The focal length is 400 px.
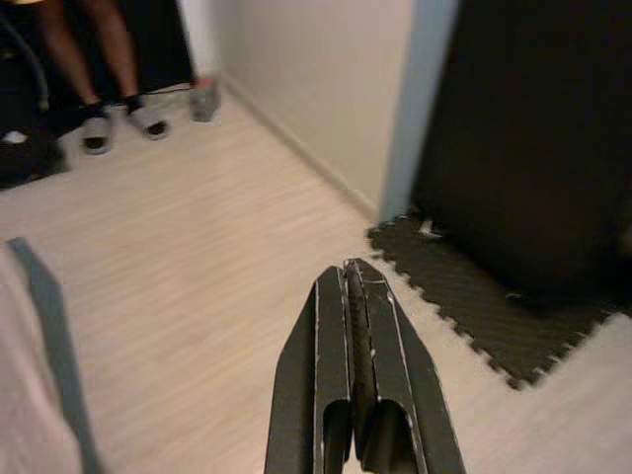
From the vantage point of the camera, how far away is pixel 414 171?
1.134 m

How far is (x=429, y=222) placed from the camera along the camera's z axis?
1.190 m

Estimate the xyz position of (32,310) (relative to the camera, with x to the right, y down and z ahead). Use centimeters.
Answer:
(-52.1, 13.3, 73.7)

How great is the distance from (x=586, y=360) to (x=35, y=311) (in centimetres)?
117.4

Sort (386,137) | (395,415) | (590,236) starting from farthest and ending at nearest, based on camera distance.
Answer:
(386,137) → (590,236) → (395,415)

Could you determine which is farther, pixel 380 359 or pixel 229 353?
pixel 229 353

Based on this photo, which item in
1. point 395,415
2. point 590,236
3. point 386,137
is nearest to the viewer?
point 395,415

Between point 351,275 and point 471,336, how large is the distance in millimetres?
995

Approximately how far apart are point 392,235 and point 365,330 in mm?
1137

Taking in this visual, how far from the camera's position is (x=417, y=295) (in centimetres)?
106.4

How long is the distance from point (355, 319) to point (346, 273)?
0.016 metres

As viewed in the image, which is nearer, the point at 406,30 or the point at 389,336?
the point at 389,336

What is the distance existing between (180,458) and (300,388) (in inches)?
35.63

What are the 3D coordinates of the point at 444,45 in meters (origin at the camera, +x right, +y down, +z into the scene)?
(0.277, -0.421, 0.891)

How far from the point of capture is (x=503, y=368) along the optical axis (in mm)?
937

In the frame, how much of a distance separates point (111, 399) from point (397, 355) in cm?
99.9

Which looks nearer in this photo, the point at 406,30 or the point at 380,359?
the point at 380,359

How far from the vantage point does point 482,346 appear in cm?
97.0

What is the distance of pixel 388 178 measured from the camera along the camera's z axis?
1.091m

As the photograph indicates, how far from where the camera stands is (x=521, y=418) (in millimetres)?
869

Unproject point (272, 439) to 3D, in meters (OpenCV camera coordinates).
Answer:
(-0.007, 0.032, 0.064)

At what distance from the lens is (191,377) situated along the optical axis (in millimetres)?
919

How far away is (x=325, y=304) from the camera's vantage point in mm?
86
